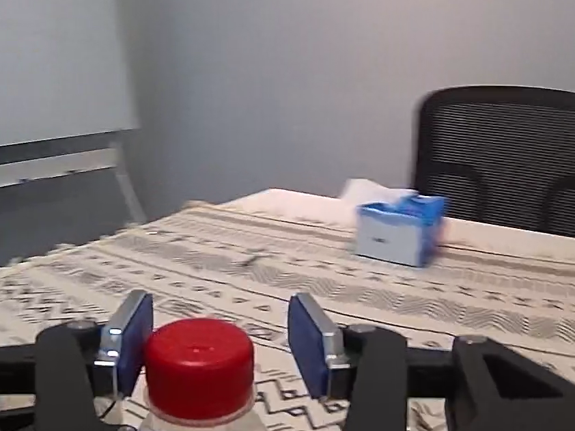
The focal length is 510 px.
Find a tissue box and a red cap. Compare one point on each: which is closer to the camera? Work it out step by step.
Tissue box: at (398, 231), depth: about 67.3 cm
Red cap: at (197, 360), depth: about 11.2 cm
Compare the depths: 11.2 < 67.3
Closer: red cap
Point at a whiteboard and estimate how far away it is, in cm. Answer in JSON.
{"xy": [11, 24], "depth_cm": 182.3}
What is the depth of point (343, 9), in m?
1.757
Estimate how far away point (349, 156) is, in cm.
183.0
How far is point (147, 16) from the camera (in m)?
2.346
